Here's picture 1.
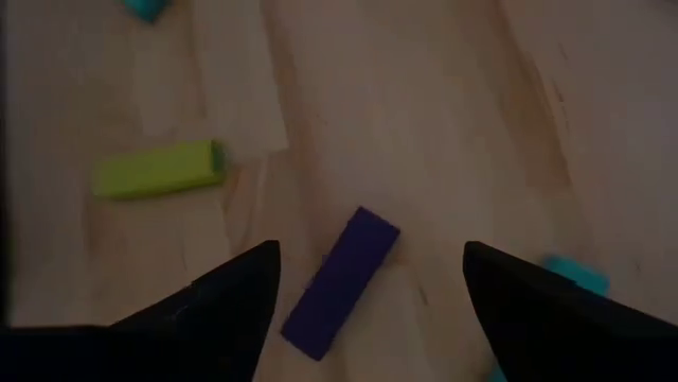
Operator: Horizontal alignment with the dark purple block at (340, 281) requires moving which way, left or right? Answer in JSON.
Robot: {"value": "left"}
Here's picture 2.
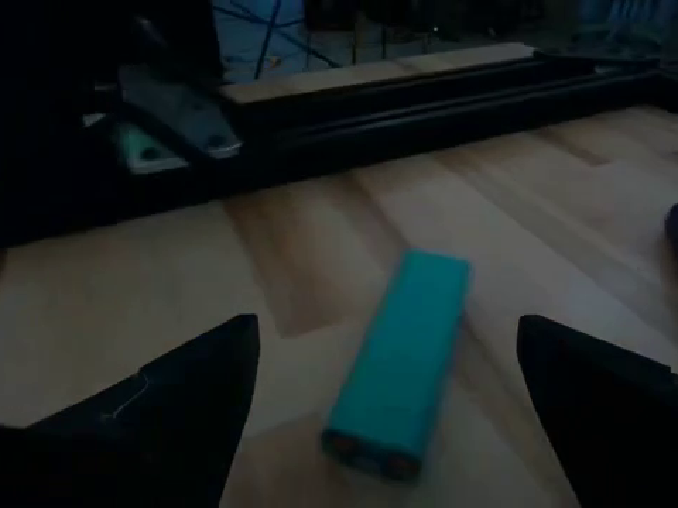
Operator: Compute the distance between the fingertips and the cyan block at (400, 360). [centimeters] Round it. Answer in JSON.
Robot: {"value_cm": 2}
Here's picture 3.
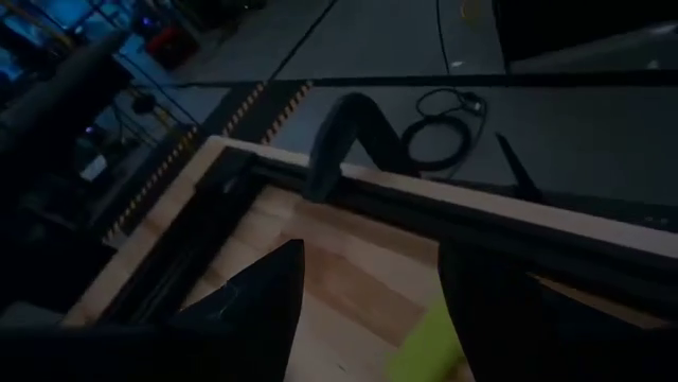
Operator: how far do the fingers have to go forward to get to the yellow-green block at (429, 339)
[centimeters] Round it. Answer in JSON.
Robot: {"value_cm": 4}
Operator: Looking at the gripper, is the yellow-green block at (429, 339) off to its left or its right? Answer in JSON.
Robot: {"value": "right"}
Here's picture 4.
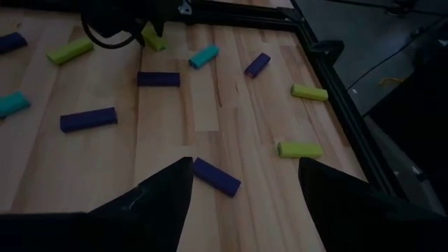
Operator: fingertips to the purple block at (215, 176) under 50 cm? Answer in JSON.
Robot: {"value": true}
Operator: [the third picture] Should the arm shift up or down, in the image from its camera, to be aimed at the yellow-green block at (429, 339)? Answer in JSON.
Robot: {"value": "down"}
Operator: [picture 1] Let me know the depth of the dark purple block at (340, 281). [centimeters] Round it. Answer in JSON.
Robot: {"value_cm": 17}
